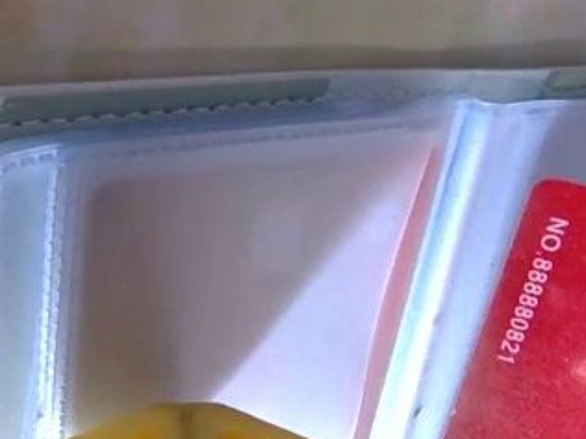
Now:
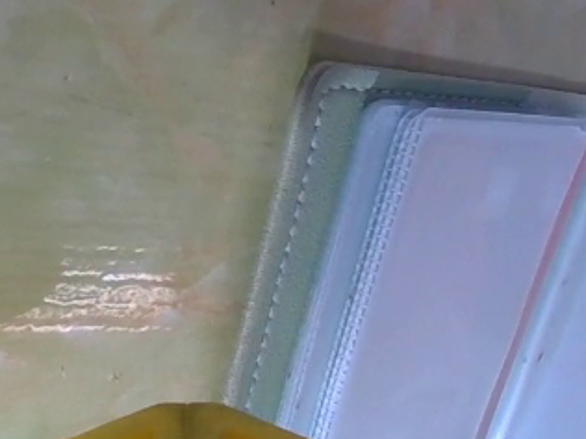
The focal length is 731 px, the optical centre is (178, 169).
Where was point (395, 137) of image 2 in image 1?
[51, 194]
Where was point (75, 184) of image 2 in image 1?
out of view
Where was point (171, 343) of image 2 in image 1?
out of view
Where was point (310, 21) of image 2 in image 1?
out of view
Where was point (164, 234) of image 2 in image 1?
out of view
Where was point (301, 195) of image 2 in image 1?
out of view
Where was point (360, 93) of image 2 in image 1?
out of view
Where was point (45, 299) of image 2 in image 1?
out of view
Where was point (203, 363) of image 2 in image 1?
out of view
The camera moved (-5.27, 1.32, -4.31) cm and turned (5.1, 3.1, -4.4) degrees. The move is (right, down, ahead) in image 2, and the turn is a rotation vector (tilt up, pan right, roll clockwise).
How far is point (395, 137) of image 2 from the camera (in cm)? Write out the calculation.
Same point in image 1: (51, 194)
Lens distortion: small
Corrected for the turn = (51, 194) rotated by (-5.1, -3.1, 4.4) degrees = (5, 249)
Disparity in x = 5 - 395 = -390 px
Pixels from centre = 5 - 178 = -173 px
Depth = (focal length * move right - pixels from centre * move ahead) / disparity = (731 * (-5.27) - (-173) * (-4.31)) / (-390) = (-3852.37 - 745.63) / (-390) = -4598 / (-390) = 11.8 cm
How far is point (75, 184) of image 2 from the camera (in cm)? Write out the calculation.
Same point in image 1: out of view, so can't triangulate
Estimated depth ≈ 10.2 cm
